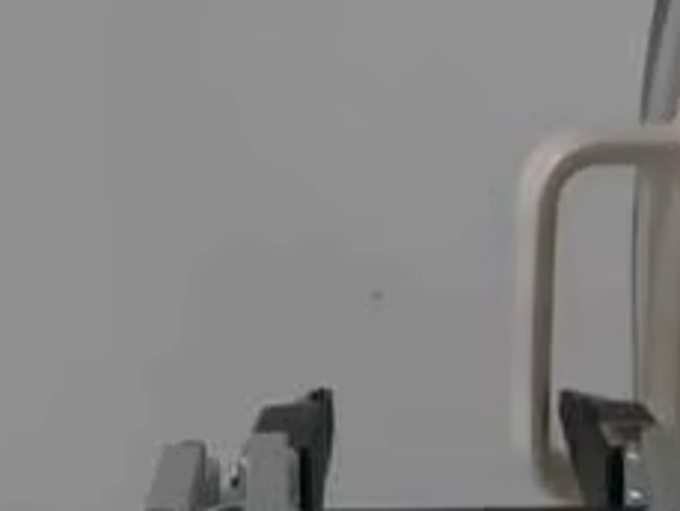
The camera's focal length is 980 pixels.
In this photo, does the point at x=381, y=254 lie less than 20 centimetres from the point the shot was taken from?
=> no
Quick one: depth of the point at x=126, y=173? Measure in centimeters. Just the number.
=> 52.8
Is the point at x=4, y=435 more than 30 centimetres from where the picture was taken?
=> yes
